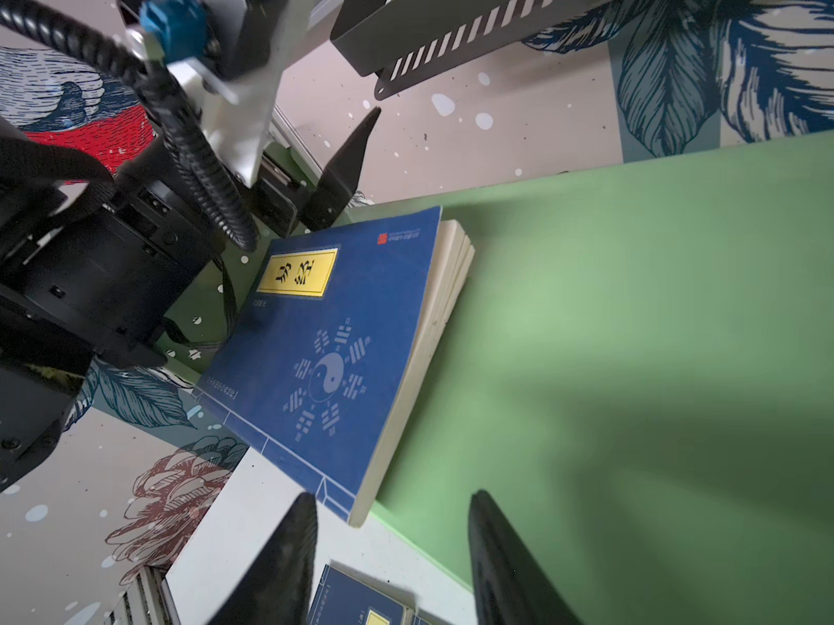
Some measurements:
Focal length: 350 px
If the shelved book near column 312, row 378 were perfectly sharp in this shot, would any blur on the navy book near column 347, row 602 come from it being in front of the focus or behind the focus? -> behind the focus
If the navy book near column 347, row 602 and the shelved book near column 312, row 378 were lined up directly in front of the lens without changing how far each is from it, which would be at least partly hidden, the navy book near column 347, row 602 or the shelved book near column 312, row 378? -> the navy book
After applying np.flipud to the image, which would appear lower, the navy book near column 347, row 602 or the shelved book near column 312, row 378? -> the shelved book
